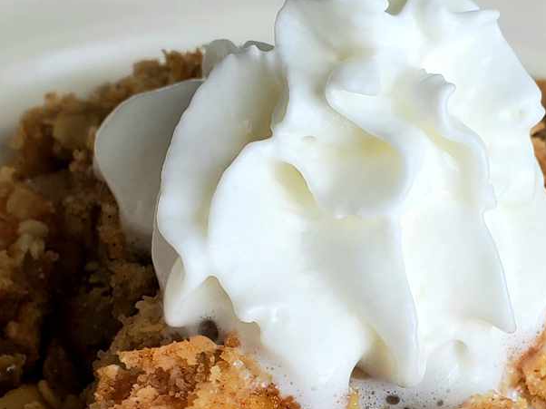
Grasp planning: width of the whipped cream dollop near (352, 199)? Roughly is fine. 53 mm.
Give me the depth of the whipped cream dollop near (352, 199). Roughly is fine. 231 mm.
